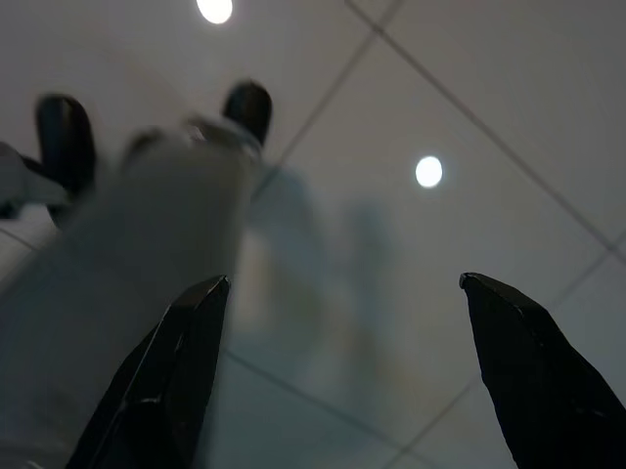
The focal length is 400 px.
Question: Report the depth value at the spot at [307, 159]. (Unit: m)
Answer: 0.609 meters.

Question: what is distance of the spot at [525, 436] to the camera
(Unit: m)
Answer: 0.080 meters.

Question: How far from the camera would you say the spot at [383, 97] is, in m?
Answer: 0.592 meters.

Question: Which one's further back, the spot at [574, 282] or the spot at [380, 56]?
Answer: The spot at [574, 282].

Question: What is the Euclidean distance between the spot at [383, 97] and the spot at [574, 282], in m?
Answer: 0.494 meters.

